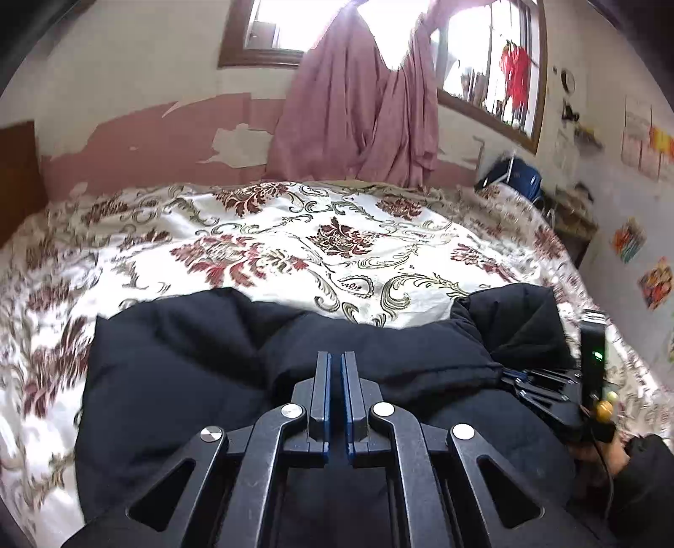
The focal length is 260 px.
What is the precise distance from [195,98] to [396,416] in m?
1.04

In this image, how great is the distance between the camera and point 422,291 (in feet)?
1.18

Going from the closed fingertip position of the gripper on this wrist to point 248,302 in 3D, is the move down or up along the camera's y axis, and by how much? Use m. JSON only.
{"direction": "up", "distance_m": 0.026}

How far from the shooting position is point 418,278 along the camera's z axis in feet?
1.24

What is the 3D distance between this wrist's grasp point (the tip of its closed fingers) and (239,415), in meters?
0.07

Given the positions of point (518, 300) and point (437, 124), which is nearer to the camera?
point (518, 300)

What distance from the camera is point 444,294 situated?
348 millimetres

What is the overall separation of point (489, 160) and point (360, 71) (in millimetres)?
845

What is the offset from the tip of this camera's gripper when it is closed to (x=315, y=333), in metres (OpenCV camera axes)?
(-0.014, -0.002, 0.083)

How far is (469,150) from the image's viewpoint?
1.01 metres

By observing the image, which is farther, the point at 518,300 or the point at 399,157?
the point at 399,157

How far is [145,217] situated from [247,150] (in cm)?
47.3

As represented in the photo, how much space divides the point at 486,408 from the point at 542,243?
38.80 inches

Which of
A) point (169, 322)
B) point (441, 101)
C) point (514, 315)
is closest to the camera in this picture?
point (169, 322)

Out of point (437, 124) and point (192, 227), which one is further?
point (437, 124)

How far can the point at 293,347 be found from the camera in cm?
19.5

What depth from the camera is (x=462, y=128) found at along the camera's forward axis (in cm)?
93.7

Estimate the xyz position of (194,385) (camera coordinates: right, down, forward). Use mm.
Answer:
(-83, 55, 134)

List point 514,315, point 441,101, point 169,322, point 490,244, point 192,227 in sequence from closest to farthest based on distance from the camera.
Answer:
1. point 169,322
2. point 514,315
3. point 192,227
4. point 490,244
5. point 441,101

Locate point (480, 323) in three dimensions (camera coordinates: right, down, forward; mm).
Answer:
(175, 35, 273)

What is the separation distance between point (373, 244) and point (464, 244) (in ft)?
0.66

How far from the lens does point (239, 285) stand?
292mm

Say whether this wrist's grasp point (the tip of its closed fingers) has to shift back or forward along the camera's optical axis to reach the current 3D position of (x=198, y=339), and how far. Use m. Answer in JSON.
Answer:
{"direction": "forward", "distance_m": 0.036}

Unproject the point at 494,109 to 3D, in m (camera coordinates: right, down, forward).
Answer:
(0.894, -1.015, 0.947)

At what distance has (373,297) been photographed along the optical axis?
389 millimetres

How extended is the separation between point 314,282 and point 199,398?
236 millimetres

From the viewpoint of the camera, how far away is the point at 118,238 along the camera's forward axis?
46.5 cm
